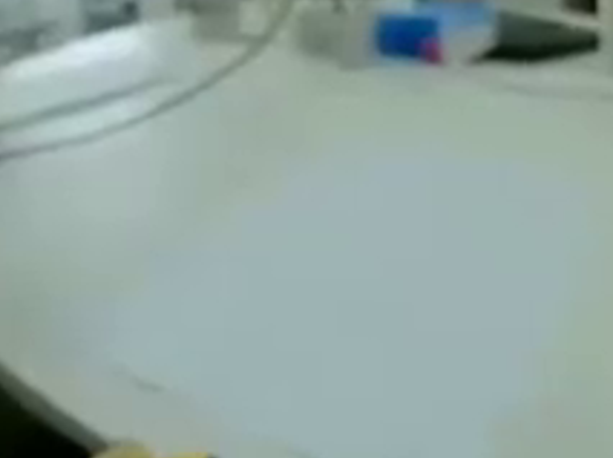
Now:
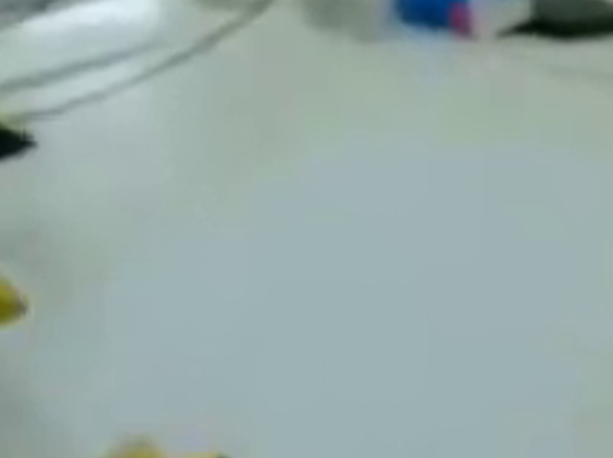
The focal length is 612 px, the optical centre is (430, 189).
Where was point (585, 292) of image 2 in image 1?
[525, 259]
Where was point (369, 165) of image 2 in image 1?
[358, 174]
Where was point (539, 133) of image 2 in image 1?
[497, 145]
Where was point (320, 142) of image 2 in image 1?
[318, 158]
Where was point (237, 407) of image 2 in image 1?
[272, 340]
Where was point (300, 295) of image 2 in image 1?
[312, 267]
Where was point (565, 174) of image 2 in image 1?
[516, 175]
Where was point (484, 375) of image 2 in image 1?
[448, 314]
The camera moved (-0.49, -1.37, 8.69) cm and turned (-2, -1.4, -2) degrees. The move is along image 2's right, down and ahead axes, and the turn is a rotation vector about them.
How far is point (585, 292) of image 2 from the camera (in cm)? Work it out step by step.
Same point in image 1: (525, 259)
Lens distortion: small
With the camera's turn undone = (525, 259) rotated by (2, 1.4, 2) degrees = (538, 241)
Parallax in y = 241 - 292 = -51 px
Pixels from centre = 241 - 189 = 52 px
Depth = (focal length × move down - pixels from centre × move ahead) / parallax = (612 × (-1.37) - 52 × 8.69) / (-51) = (-838.44 - 451.88) / (-51) = -1290.32 / (-51) = 25.3 cm
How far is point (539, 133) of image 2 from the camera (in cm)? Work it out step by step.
Same point in image 1: (497, 145)
Lens distortion: small
With the camera's turn undone = (497, 145) rotated by (2, 1.4, 2) degrees = (514, 126)
Parallax in x = 514 - 539 = -25 px
Pixels from centre = 514 - 430 = 84 px
Depth = (focal length × move right - pixels from centre × move ahead) / parallax = (612 × (-0.49) - 84 × 8.69) / (-25) = (-299.88 - 729.96) / (-25) = -1029.84 / (-25) = 41.2 cm
